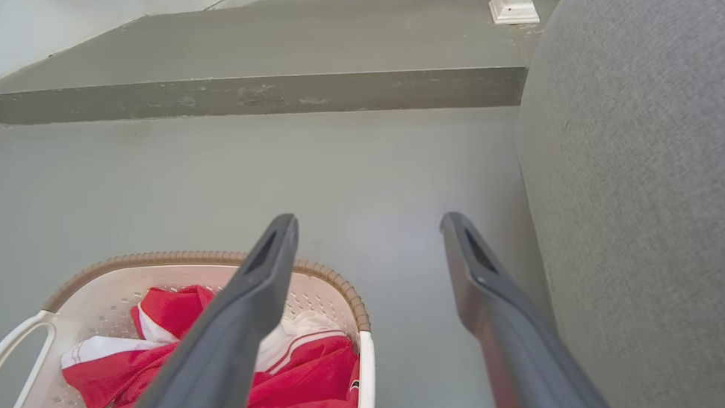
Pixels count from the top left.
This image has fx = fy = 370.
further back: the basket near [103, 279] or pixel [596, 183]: basket near [103, 279]
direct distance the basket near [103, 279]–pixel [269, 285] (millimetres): 335
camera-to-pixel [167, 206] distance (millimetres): 532
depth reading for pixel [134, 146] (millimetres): 614
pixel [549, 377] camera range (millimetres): 62
